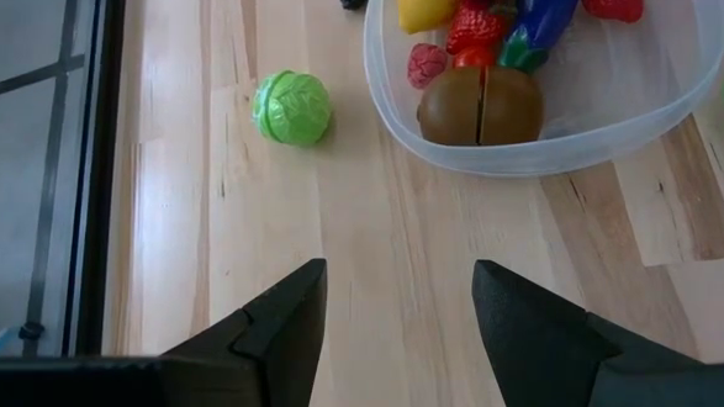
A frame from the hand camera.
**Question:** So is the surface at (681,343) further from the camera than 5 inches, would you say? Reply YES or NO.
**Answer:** YES

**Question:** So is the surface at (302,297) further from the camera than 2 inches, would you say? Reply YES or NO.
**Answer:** YES

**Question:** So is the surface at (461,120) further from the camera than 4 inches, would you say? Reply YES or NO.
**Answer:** YES

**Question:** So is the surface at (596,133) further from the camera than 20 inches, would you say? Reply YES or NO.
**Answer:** NO

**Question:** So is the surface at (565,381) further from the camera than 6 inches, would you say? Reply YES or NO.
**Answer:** NO

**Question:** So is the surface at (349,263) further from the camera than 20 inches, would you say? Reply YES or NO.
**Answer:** NO

